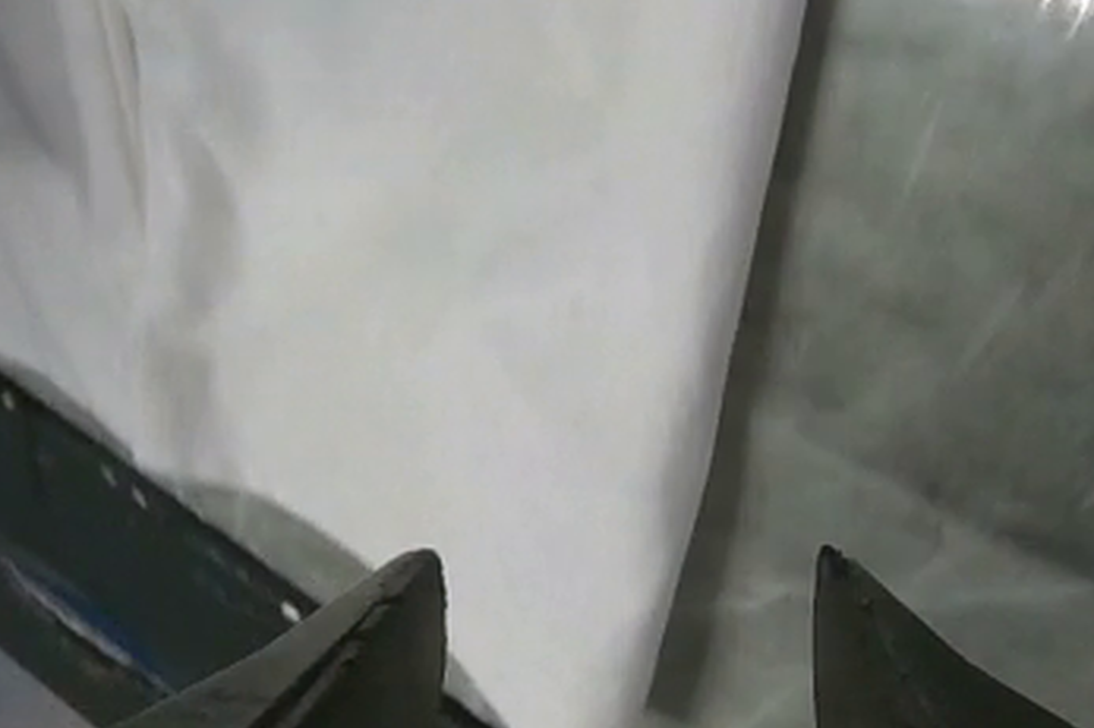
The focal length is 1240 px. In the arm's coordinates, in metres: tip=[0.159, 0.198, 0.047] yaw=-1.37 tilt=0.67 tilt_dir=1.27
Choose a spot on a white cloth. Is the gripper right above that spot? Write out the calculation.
White cloth: at (288, 52)
Where the gripper would land: (783, 441)
Offset right in the picture ≈ -0.091 m
Offset up in the picture ≈ 0.040 m
Picture right, in the arm's axes = (cos(yaw), sin(yaw)) = (cos(-1.37), sin(-1.37)) = (0.199, -0.980)
Picture up, in the arm's axes = (-sin(yaw), cos(yaw)) = (0.980, 0.199)
Move = offset right · picture right + offset up · picture up = -0.091 · (0.199, -0.980) + 0.040 · (0.980, 0.199) = (0.021, 0.097) m
Target = tip + move = (0.159, 0.198) + (0.021, 0.097) = (0.180, 0.295) m
Length of the move = √(0.021² + 0.097²) = 0.099 m
Lined up (within 0.02 m)? 0.099 ≥ 0.02, so no
